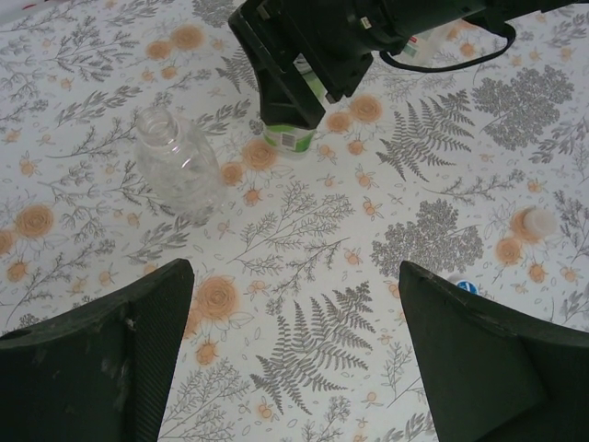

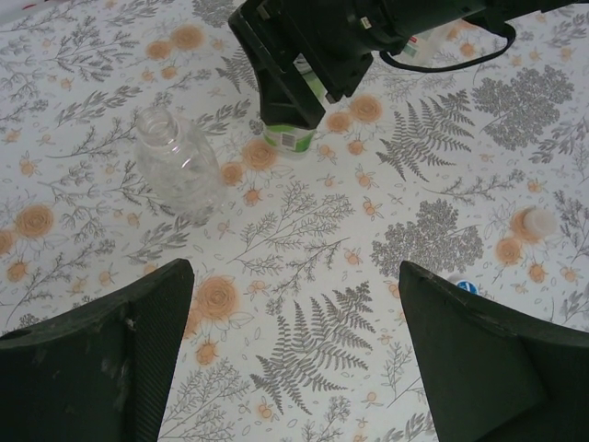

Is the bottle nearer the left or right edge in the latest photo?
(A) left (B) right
(A) left
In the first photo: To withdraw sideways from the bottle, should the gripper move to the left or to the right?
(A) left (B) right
(B) right
